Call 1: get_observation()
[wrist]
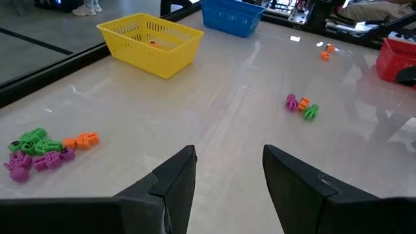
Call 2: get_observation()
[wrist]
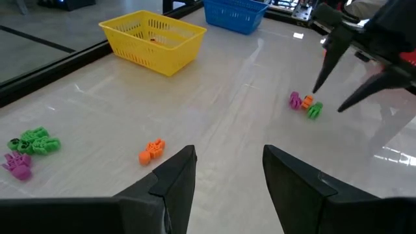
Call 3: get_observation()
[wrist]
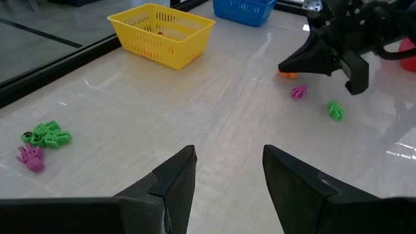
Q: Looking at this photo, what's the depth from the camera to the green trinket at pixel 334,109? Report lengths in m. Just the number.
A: 0.31
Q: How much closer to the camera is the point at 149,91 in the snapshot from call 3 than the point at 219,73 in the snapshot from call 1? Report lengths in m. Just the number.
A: 0.08
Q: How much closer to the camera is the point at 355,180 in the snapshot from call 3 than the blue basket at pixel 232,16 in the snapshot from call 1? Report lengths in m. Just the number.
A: 0.29
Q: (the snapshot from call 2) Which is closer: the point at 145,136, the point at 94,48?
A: point at 145,136
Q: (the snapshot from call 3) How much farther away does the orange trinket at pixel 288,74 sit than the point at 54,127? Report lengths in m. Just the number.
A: 0.14
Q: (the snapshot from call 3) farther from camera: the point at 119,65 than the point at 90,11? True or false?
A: False.
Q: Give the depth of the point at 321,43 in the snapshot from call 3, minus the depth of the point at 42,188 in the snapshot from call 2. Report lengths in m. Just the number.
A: 0.12
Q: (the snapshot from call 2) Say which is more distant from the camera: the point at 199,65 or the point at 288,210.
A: point at 199,65
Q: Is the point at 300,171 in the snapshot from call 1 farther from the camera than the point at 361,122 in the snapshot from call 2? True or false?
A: False.
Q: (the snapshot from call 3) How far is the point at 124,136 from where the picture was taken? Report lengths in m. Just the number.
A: 0.26
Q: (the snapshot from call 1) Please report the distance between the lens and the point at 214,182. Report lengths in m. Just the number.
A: 0.23
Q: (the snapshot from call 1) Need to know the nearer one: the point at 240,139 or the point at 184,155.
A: point at 184,155
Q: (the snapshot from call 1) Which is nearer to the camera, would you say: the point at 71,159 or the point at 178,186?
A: point at 178,186
